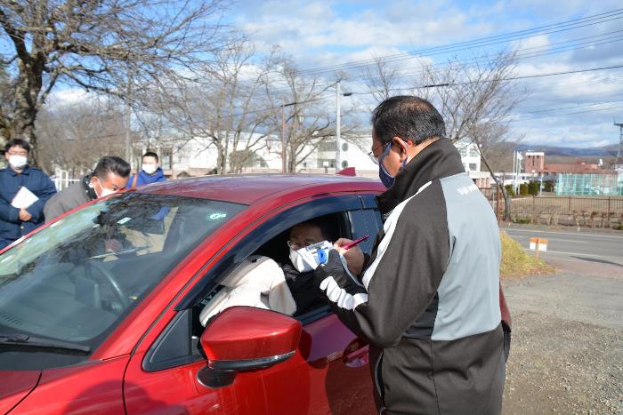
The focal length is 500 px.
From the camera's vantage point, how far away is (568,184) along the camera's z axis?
51.4 metres

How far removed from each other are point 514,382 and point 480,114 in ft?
55.5

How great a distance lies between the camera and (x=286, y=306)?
2174 millimetres

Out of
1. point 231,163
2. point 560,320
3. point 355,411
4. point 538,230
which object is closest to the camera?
point 355,411

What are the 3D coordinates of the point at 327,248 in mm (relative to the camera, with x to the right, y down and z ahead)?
(61, 161, 1959)

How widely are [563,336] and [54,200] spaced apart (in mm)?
5208

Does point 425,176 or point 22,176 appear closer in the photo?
point 425,176

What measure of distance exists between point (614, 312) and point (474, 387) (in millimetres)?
6043

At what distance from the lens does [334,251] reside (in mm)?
1938

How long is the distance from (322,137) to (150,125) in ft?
98.1

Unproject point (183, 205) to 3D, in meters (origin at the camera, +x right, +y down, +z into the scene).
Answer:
(-0.59, -0.01, 2.28)

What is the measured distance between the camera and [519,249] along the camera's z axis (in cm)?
1034

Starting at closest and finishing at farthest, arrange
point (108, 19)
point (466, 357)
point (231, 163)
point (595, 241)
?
point (466, 357) < point (108, 19) < point (595, 241) < point (231, 163)

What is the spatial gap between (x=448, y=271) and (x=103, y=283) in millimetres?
1321

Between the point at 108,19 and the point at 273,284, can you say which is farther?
the point at 108,19

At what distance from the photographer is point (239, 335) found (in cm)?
154

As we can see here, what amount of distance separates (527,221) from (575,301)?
65.1 feet

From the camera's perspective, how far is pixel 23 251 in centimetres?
243

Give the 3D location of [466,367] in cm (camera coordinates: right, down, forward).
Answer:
(54, 56, 174)

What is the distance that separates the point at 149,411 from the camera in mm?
1482

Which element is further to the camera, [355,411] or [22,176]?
[22,176]

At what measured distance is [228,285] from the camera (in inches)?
83.5

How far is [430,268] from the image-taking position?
5.35ft
